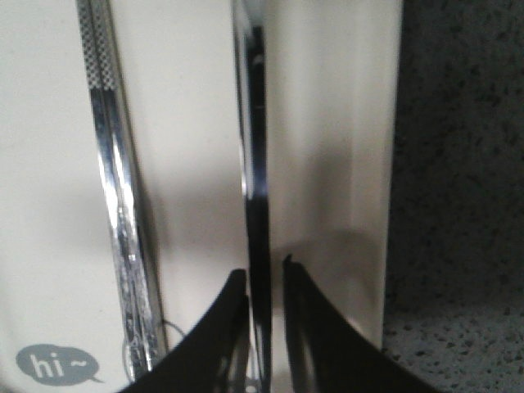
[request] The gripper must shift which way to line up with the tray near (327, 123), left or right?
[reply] right
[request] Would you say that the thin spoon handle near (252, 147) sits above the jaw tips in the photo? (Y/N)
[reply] Y
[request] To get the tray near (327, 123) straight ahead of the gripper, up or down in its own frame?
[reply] up
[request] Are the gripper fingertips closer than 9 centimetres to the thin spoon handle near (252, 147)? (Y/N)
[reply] Y
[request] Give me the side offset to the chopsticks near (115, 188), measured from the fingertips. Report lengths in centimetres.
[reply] left 4.8 centimetres
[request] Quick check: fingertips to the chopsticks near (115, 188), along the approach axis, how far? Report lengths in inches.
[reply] 0.8 inches
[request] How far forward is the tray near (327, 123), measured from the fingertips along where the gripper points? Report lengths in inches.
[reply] 0.5 inches
